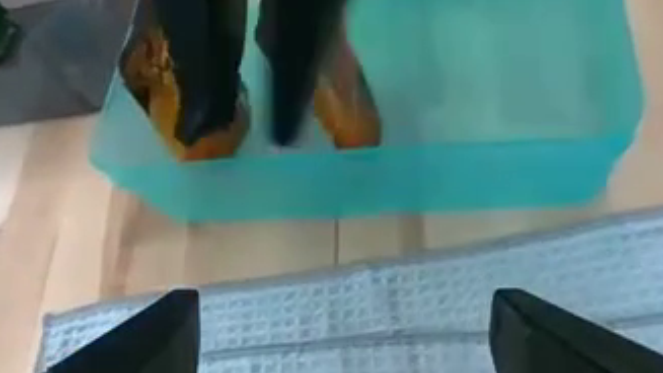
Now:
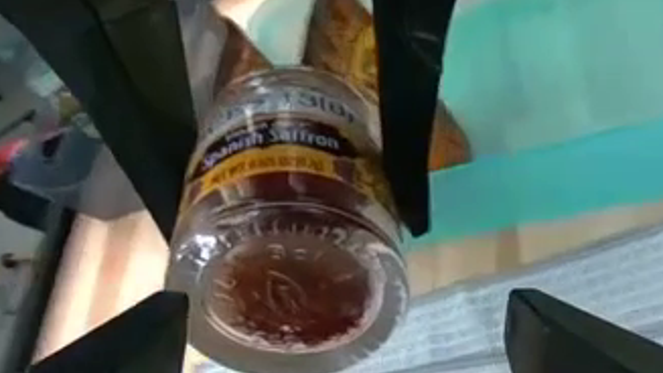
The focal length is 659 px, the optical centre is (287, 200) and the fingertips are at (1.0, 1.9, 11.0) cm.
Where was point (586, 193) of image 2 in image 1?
[495, 192]
